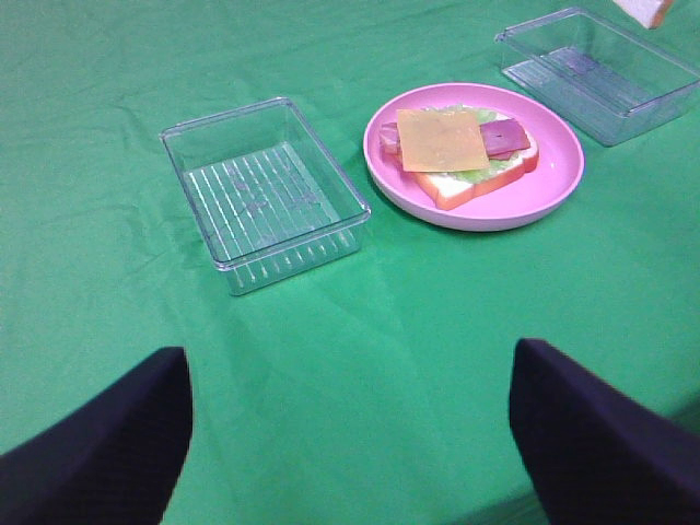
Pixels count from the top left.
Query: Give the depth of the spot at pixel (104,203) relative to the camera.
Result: approx. 51.9 cm
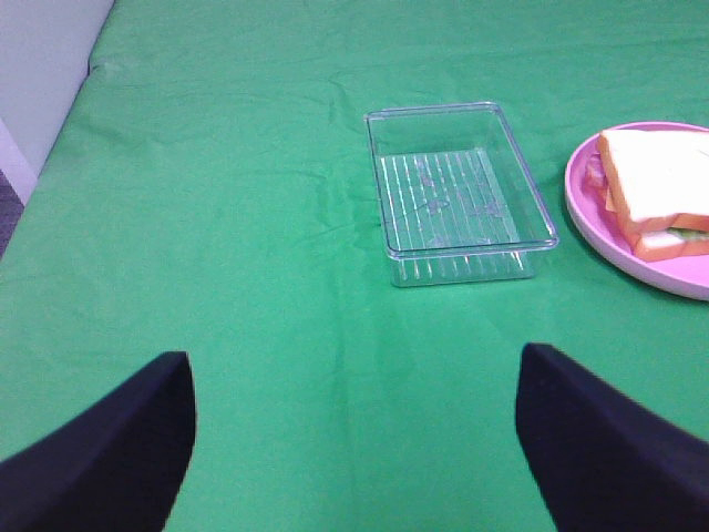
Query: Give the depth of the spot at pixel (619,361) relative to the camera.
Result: approx. 40.3 cm
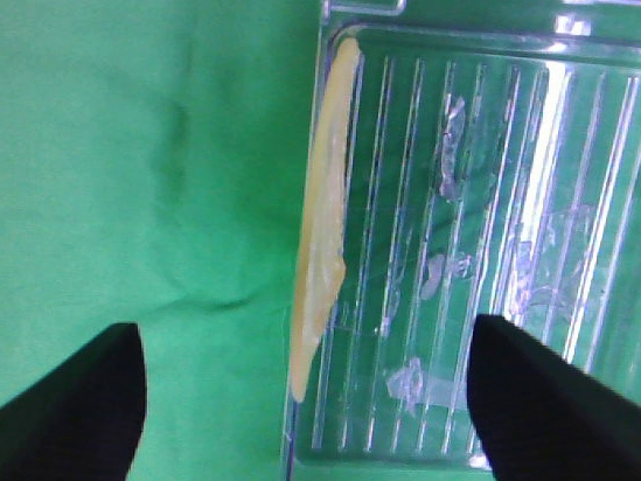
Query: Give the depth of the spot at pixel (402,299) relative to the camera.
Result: approx. 23.0 cm
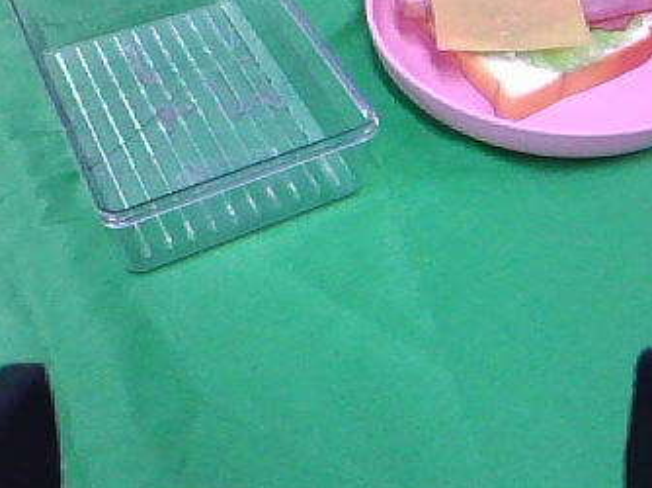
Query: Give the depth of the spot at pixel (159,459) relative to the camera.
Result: approx. 39.2 cm
